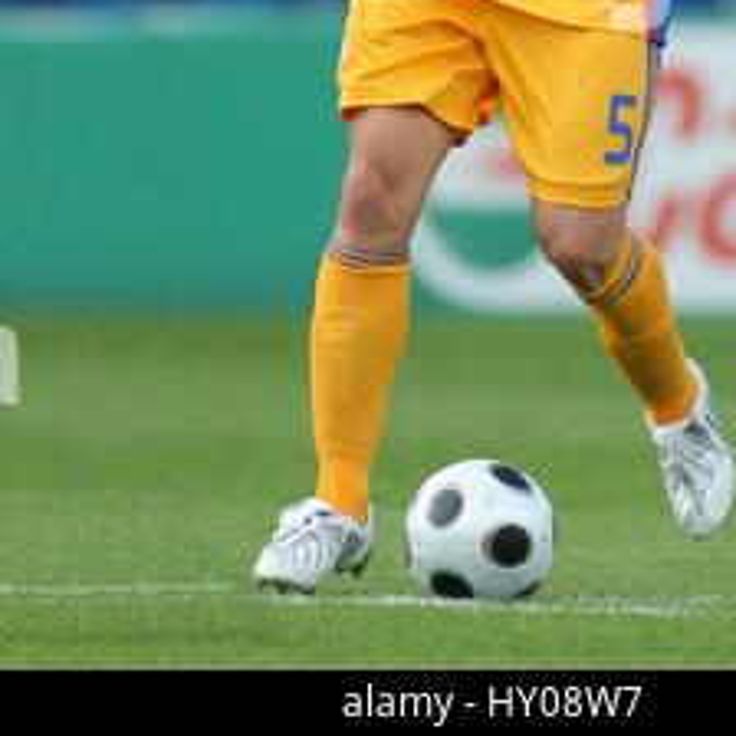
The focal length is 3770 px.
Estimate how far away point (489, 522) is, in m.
7.660
